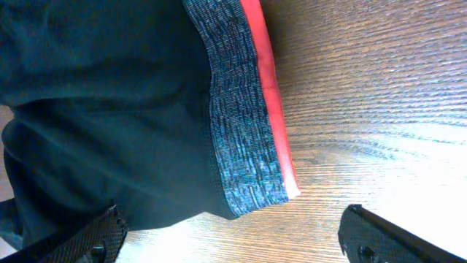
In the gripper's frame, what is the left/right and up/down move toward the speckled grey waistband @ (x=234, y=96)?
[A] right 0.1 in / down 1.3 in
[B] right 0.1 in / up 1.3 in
[B] right 0.1 in / up 1.3 in

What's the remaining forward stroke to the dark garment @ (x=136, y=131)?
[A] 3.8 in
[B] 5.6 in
[A] 3.8 in

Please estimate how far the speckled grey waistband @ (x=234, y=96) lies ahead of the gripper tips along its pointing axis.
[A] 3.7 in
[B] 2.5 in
[B] 2.5 in

